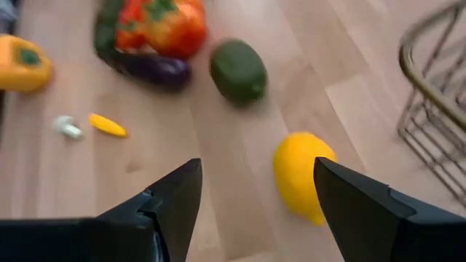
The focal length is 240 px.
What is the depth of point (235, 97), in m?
0.229
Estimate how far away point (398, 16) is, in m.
0.232
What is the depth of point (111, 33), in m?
0.346
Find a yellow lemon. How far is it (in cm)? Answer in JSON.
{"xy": [301, 146], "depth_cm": 17.7}
